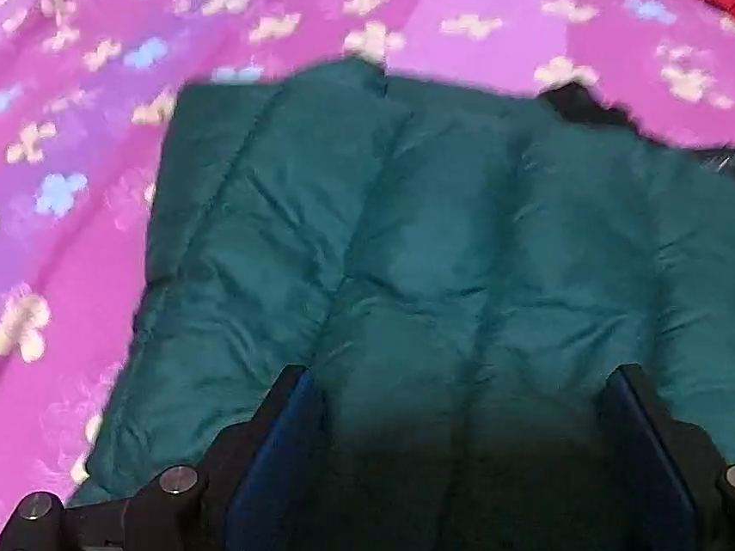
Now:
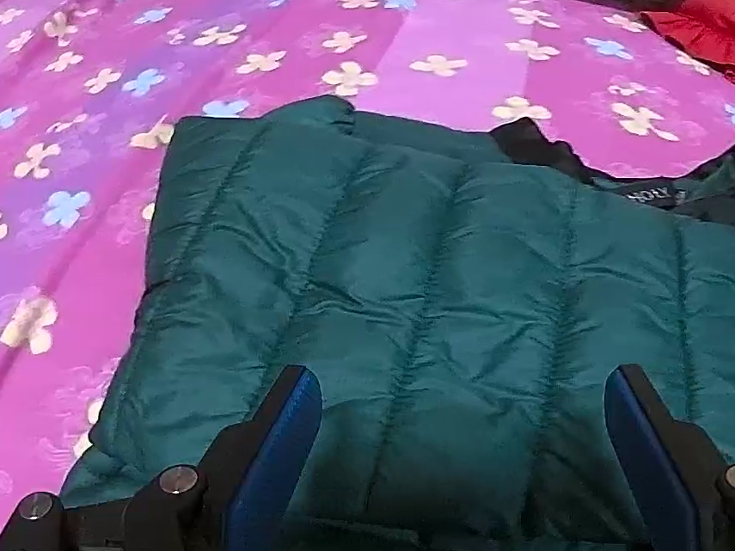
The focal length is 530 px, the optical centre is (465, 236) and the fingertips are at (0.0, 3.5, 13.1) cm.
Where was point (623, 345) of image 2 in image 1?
[725, 342]
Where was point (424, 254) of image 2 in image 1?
[485, 236]
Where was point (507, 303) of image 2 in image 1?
[590, 295]
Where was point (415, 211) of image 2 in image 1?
[471, 184]
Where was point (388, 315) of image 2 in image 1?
[448, 314]
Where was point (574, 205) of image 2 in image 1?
[652, 173]
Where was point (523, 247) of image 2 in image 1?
[603, 226]
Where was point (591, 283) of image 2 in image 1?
[683, 267]
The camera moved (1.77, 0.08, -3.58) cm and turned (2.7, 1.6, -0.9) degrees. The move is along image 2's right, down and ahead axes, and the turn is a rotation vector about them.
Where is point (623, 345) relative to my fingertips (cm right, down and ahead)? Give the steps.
Match in image 1: (725, 342)
Lens distortion: too large to triangulate
Estimated depth ≈ 17.7 cm
Right of the camera ≈ 5.6 cm
Down from the camera ≈ 3.8 cm
Offset = (right, down, depth) − fingertips = (5.6, 3.8, 17.7) − (0.0, 3.5, 13.1) = (5.6, 0.3, 4.6) cm
Between the fingers? no
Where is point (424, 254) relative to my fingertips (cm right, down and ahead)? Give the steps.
Match in image 1: (485, 236)
Lens distortion: small
Corrected for the turn = (485, 236) rotated by (-2.7, -1.6, 0.9) degrees = (470, 261)
Parallax in x = 470 − 424 = 46 px
Pixels from centre = 470 − 465 = 5 px
Depth = (focal length × move right − pixels from centre × move ahead) ÷ parallax = (530 × 1.77 − 5 × (-3.58)) ÷ 46 = (938.1 − (-17.9)) ÷ 46 = 956 ÷ 46 = 20.8 cm
Right of the camera = (x − centre x) × depth ÷ focal length = (424 − 465) × 20.8 ÷ 530 = -1.6 cm
Down from the camera = (y − centre y) × depth ÷ focal length = (254 − 236) × 20.8 ÷ 530 = 0.7 cm
Offset = (right, down, depth) − fingertips = (-1.6, 0.7, 20.8) − (0.0, 3.5, 13.1) = (-1.6, -2.8, 7.7) cm
Between the fingers? no
